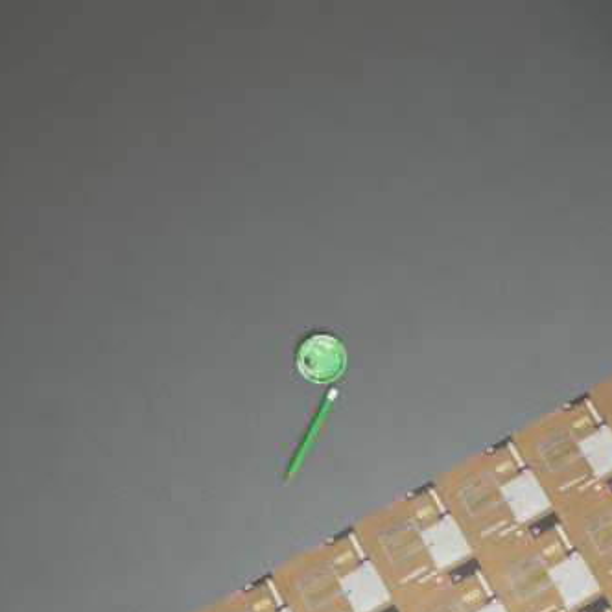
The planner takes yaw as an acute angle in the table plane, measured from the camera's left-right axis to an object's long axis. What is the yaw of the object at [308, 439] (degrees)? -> 62 degrees.
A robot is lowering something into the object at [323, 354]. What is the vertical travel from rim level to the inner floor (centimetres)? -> 0.8 cm.
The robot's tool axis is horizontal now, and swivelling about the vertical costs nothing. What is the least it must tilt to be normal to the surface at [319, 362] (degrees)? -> 90 degrees.
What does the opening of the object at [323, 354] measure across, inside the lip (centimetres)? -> 5.7 cm.
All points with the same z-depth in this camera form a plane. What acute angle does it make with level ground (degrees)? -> 14 degrees.
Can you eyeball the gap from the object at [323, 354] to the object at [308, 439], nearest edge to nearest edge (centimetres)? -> 0.9 cm.
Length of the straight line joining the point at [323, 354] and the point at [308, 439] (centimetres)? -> 11.0 cm.
